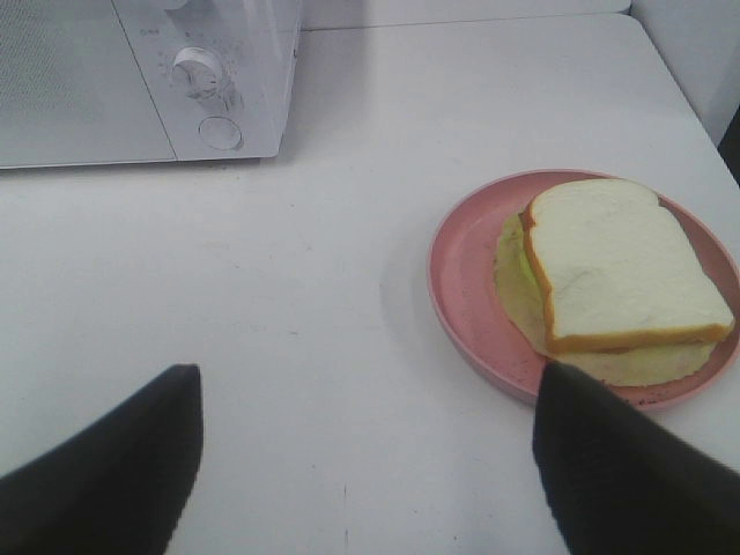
Q: Tell me the coordinates of the round button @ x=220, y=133 in the camera's frame of reference, where the axes are x right, y forward, z up, in centimeters.
A: (-12.9, 49.9, 10.5)
Q: Tell me the x, y and z of the power knob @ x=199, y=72 as seen from the camera, in centimeters, with x right, y forward, z up.
A: (-12.7, 43.4, 13.7)
